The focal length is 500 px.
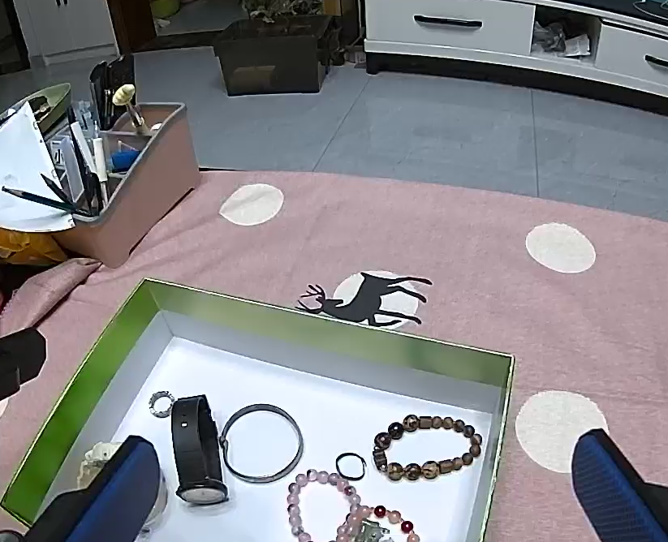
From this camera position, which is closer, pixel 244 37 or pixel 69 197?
pixel 69 197

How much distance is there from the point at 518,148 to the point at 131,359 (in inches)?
52.35

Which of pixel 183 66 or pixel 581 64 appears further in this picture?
pixel 183 66

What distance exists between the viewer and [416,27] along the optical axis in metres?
1.61

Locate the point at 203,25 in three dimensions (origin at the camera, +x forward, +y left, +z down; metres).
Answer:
(2.577, 0.771, -1.419)

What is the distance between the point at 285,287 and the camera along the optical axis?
17.77 inches

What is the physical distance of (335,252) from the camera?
1.567 feet

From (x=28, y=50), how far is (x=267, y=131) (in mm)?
2168

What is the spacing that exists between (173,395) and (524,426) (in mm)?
270

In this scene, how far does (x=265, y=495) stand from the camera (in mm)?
311

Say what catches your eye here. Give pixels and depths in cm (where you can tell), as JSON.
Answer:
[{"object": "thin metal bangle", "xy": [263, 444]}, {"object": "small dark ring", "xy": [350, 464]}, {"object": "pale pink bead bracelet", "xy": [313, 513]}, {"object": "black watch", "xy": [196, 448], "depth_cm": 28.8}, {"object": "small beaded ring", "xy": [163, 403]}, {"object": "shallow green-walled tray", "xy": [96, 373], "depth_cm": 32.6}]

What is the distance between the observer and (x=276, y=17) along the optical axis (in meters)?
1.77

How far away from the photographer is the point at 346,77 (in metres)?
1.81

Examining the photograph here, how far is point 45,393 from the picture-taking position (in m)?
0.38

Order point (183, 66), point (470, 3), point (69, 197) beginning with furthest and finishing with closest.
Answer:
point (183, 66) → point (470, 3) → point (69, 197)

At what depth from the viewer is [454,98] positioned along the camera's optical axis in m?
1.64

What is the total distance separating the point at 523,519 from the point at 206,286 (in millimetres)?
337

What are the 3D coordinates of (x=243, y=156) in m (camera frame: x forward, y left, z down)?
(1.468, 0.274, -0.347)
